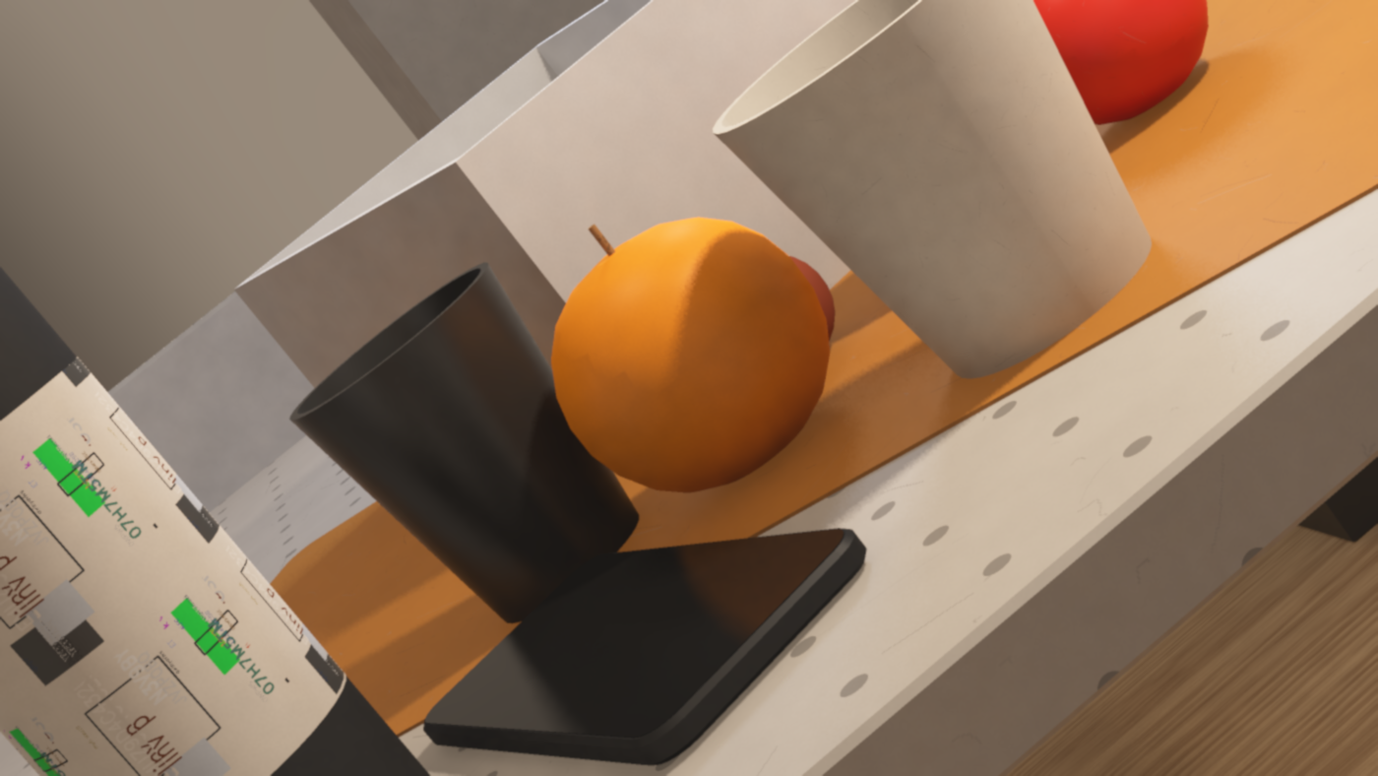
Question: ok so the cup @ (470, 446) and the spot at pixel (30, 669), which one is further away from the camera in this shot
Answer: the cup @ (470, 446)

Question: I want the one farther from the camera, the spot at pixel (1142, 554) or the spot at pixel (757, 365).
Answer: the spot at pixel (757, 365)

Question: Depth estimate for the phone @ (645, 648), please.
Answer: 54.0 cm

